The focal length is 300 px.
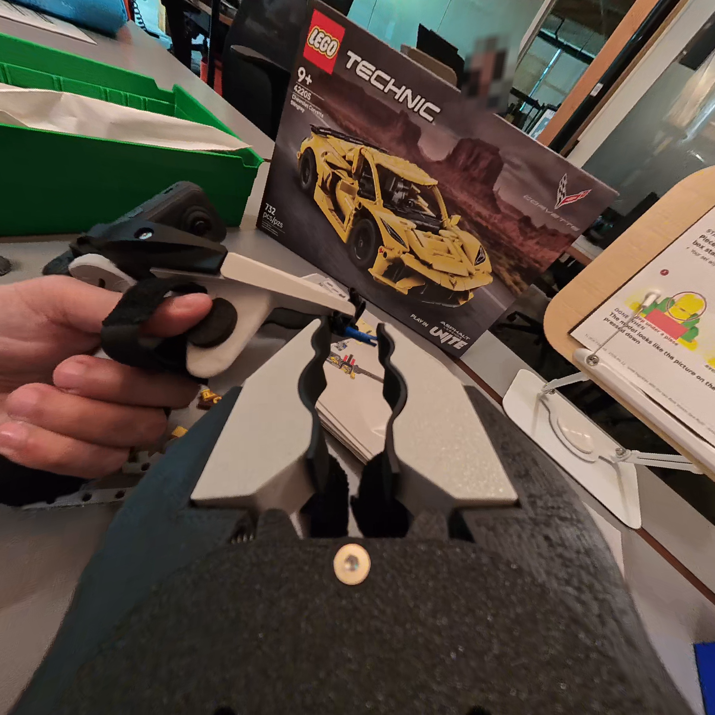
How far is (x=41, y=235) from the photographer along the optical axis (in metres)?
0.299

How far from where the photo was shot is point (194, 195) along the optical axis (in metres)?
0.207

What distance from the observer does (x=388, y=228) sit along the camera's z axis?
0.403m

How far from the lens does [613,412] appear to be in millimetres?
1895

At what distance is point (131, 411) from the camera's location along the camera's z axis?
14.4cm

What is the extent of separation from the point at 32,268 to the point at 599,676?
0.419 metres

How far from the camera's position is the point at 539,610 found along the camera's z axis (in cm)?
4.4

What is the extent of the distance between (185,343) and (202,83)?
1.083 m

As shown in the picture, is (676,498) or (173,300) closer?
(173,300)

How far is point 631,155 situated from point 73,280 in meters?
4.153

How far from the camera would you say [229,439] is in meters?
0.077

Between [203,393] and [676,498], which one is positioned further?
[676,498]

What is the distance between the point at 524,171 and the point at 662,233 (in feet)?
0.518

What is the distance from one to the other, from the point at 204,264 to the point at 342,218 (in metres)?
0.323

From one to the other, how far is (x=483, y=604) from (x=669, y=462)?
507 mm

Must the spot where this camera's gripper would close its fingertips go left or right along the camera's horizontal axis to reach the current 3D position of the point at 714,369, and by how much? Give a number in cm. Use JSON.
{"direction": "right", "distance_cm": 36.0}

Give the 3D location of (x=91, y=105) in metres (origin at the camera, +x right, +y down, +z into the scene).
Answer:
(-0.231, -0.219, 0.261)

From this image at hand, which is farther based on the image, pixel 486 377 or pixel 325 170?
pixel 486 377

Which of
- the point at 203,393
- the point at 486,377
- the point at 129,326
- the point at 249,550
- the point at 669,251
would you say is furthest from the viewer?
the point at 486,377

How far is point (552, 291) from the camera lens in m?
2.858

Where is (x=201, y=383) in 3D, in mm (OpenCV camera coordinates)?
(-86, 14, 166)

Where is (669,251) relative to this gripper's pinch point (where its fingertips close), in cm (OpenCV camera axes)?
(32.7, -9.6, 16.1)

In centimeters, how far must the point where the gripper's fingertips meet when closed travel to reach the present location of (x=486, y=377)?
38.6

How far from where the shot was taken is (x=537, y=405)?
0.479 m

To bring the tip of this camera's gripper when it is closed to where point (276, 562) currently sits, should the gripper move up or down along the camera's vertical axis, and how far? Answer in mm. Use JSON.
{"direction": "down", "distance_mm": 49}

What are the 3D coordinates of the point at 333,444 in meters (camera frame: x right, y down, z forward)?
(-0.023, 0.083, 0.285)

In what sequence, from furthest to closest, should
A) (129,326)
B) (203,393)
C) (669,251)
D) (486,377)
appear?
(486,377)
(669,251)
(203,393)
(129,326)
